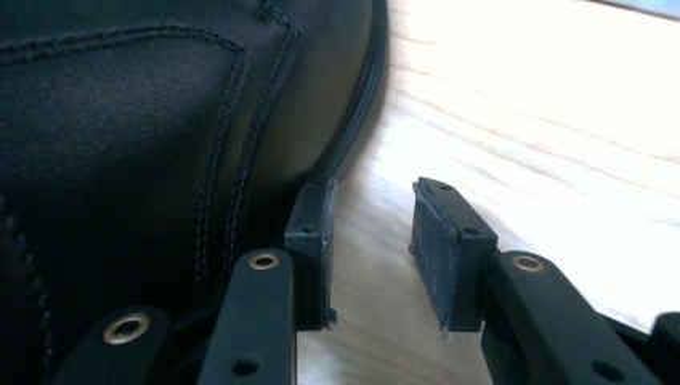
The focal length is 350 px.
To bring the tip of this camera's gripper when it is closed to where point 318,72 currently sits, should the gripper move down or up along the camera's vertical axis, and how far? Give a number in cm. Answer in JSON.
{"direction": "up", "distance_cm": 3.8}

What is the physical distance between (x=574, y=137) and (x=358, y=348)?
101mm

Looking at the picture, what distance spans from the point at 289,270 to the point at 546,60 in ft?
0.419

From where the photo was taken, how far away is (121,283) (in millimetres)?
62

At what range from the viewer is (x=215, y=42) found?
68 mm

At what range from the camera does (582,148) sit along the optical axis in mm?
116

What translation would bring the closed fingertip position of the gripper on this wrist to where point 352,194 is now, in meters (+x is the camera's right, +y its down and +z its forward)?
(-0.004, -0.006, 0.013)

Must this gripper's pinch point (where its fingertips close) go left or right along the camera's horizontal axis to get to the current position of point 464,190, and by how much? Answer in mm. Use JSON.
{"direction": "right", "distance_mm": 34}

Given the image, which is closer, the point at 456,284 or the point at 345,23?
the point at 456,284

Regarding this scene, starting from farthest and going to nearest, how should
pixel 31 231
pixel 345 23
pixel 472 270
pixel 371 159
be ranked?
pixel 371 159, pixel 345 23, pixel 472 270, pixel 31 231

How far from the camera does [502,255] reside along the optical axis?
0.070 meters

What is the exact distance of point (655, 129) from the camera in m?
0.115

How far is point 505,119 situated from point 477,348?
0.078m

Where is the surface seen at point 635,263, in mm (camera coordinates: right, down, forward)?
(86, 21, 101)

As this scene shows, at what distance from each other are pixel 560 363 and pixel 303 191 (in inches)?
2.49

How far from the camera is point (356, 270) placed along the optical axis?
11.5 centimetres

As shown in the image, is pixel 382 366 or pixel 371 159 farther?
pixel 371 159

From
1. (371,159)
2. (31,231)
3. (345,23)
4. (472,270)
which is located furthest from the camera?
(371,159)

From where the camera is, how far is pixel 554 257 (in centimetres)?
10.5

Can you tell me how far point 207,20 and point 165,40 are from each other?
0.033 feet

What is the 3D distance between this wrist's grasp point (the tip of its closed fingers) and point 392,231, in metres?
0.012

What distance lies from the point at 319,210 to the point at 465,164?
65mm

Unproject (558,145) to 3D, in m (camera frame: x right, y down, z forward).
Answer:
(0.075, -0.016, 0.118)

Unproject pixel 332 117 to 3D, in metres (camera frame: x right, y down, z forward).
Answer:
(-0.002, -0.022, 0.102)

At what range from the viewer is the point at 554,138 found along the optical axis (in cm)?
12.0

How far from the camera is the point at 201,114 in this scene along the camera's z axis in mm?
71
